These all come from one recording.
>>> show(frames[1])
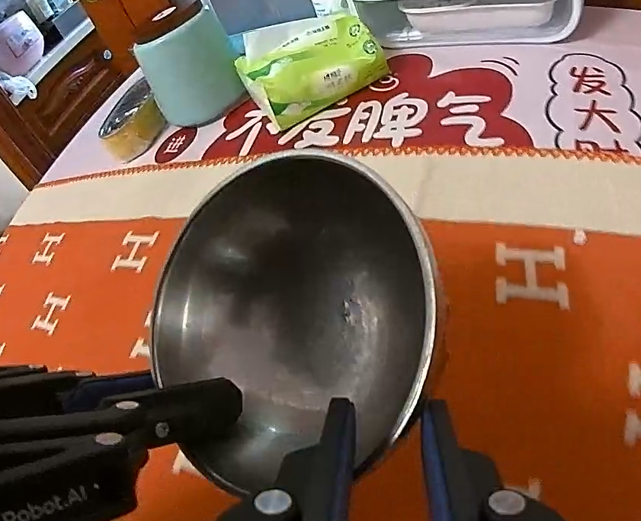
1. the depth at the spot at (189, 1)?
Approximately 18.0 in.
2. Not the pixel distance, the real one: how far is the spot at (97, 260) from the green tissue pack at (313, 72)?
Approximately 11.1 in.
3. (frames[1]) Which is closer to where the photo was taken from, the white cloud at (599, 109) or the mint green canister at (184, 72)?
The white cloud.
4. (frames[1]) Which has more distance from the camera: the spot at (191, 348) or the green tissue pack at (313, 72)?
The green tissue pack at (313, 72).
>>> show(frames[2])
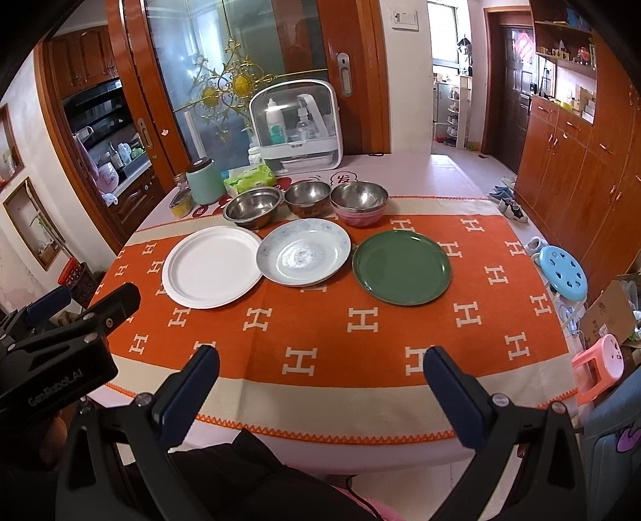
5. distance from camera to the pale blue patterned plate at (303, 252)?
Approximately 18.8 in.
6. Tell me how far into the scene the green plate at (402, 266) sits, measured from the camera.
Approximately 16.4 in.
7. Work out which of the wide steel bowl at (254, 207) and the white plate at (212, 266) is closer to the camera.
The white plate.
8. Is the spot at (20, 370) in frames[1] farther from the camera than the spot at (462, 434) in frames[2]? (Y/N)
Y.
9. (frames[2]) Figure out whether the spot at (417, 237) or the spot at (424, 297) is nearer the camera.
The spot at (424, 297).
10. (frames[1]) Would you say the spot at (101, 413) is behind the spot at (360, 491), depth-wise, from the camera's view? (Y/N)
N.
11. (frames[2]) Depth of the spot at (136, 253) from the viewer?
Approximately 23.5 in.
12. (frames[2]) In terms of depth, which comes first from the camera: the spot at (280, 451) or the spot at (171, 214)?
The spot at (280, 451).
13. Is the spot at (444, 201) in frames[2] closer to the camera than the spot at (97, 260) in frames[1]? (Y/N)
N.
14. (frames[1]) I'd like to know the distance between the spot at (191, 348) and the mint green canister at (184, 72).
Approximately 15.6 in.
